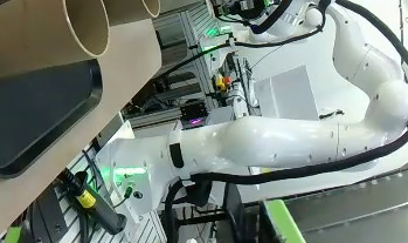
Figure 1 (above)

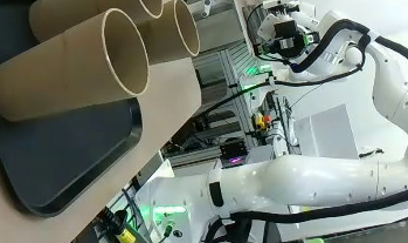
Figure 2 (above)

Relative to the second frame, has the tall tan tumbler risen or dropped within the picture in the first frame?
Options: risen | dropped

risen

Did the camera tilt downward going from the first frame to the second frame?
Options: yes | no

no

